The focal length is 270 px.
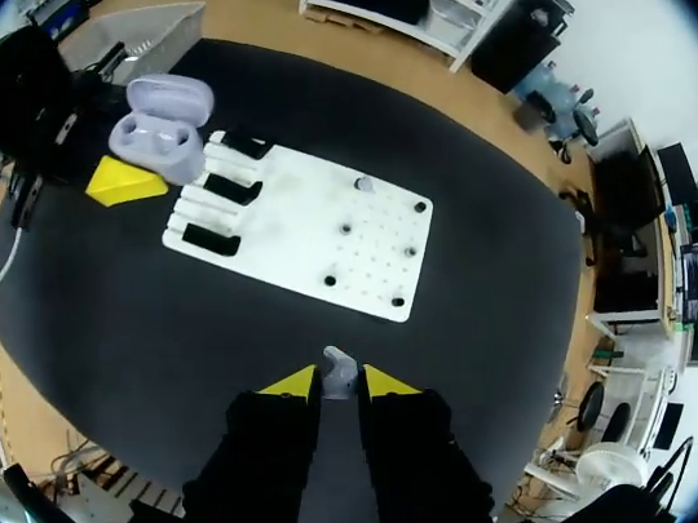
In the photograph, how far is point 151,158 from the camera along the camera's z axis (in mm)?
88

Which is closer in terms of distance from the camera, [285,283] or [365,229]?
[285,283]

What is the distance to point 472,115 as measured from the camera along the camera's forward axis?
1.422 metres

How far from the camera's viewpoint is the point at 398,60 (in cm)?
138.3

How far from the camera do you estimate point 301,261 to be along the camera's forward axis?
0.290 metres

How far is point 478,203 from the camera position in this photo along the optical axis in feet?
1.196

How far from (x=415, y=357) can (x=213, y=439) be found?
26.2cm

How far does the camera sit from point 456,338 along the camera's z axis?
0.322 m

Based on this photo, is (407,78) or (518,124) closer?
(407,78)

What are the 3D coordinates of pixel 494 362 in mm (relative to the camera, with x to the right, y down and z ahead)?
(207, 142, 330)

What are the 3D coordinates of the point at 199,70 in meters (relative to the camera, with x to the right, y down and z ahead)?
(-0.237, -0.307, 0.307)

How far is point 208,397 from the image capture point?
24.7 centimetres

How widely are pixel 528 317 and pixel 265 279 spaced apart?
38.2 cm

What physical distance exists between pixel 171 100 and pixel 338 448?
13.82 inches

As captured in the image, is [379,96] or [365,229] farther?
[379,96]

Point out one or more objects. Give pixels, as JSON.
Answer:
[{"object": "small white earbud", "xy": [336, 360]}]

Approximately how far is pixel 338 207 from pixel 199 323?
0.202 m

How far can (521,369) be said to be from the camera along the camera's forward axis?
13.41 inches
